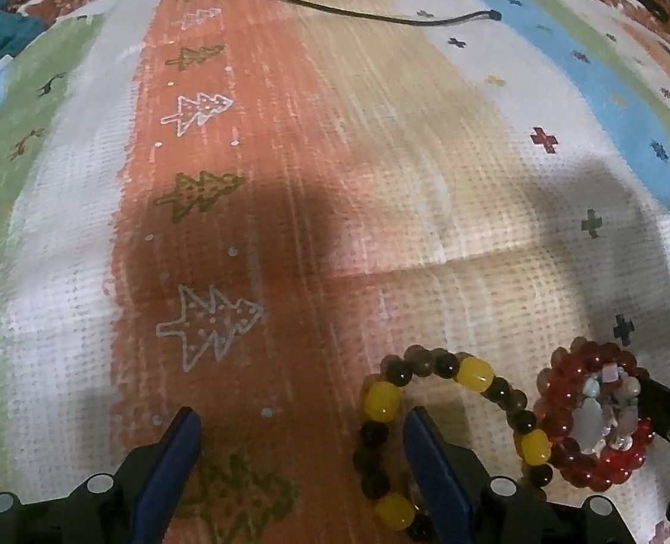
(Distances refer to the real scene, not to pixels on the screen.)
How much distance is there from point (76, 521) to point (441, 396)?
12.0 centimetres

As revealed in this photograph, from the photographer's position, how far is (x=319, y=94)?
0.19 meters

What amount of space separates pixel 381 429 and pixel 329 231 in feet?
0.26

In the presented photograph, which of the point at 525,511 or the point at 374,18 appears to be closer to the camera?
the point at 525,511

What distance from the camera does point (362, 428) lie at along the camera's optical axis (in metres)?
0.12

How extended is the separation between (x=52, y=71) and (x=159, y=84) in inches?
6.53

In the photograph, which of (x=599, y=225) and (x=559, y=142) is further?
(x=559, y=142)

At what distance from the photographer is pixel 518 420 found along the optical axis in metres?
0.12

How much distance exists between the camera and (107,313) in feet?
0.42

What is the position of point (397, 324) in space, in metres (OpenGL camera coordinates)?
(0.023, -0.019, -0.135)

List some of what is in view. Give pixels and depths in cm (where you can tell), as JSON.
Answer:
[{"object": "small pale bead bracelet", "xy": [592, 424]}, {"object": "yellow-and-brown bead bracelet", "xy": [476, 381]}, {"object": "red bead bracelet", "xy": [586, 359]}, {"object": "striped cloth", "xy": [354, 138], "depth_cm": 17.6}, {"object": "black cable", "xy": [354, 11]}]

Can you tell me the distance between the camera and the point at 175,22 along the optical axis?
0.788 feet

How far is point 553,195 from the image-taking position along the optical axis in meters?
0.17

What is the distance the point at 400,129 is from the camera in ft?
0.59

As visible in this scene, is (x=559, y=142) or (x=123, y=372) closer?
(x=123, y=372)

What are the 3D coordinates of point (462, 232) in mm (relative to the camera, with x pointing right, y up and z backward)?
(56, 18, -154)

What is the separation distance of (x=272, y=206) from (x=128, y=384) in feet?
0.31

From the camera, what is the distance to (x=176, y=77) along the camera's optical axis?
201 millimetres
